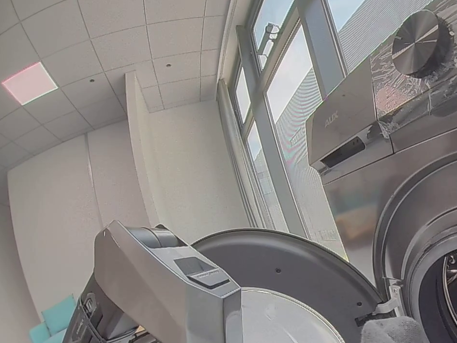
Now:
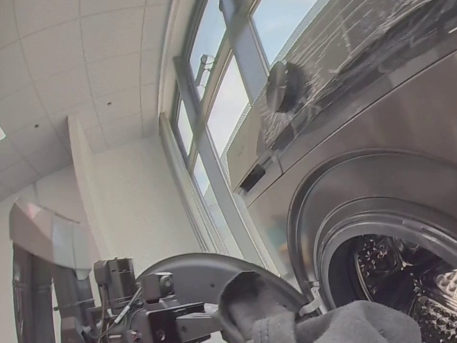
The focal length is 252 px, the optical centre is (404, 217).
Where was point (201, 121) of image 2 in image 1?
[260, 91]
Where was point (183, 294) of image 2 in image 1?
[241, 276]
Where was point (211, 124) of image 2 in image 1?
[270, 94]
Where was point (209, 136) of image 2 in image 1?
[267, 106]
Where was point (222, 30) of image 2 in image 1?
[290, 0]
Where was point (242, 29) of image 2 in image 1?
[313, 0]
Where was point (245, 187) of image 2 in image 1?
[328, 161]
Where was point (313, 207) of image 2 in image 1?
[425, 198]
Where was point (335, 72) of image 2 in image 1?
out of view
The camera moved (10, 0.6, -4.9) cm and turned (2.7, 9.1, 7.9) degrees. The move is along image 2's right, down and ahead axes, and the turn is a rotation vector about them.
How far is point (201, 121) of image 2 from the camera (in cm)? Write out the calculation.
Match in image 1: (260, 91)
Lens distortion: too large to triangulate
Estimated depth ≈ 220.1 cm
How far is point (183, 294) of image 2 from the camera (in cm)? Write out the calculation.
Match in image 1: (241, 276)
Lens distortion: too large to triangulate
Estimated depth ≈ 33.0 cm
